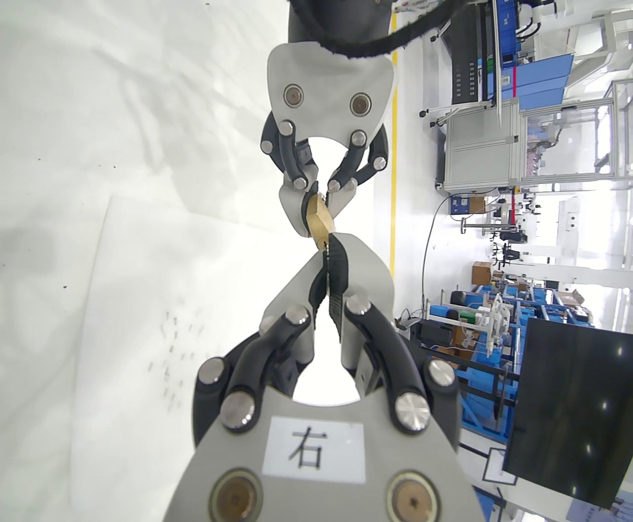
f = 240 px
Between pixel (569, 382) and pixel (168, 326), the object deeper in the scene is pixel (569, 382).
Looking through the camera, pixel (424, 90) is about 257 cm away.
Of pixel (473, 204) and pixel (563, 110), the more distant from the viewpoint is pixel (473, 204).
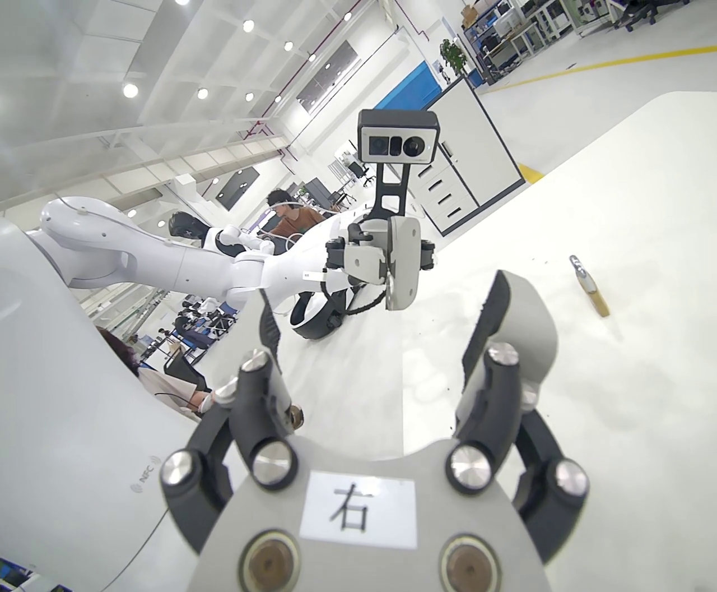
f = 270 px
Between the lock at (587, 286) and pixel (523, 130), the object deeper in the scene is pixel (523, 130).
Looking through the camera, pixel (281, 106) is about 583 cm away.
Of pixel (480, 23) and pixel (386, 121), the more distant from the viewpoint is pixel (480, 23).
